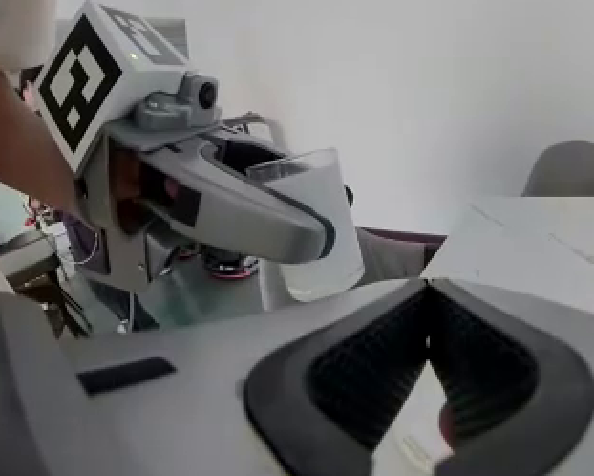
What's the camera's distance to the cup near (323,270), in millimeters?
about 169mm

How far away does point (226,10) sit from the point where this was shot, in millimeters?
about 2345mm

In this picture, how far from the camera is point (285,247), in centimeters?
about 14.6cm

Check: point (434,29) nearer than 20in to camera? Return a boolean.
false

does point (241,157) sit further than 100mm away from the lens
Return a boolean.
true

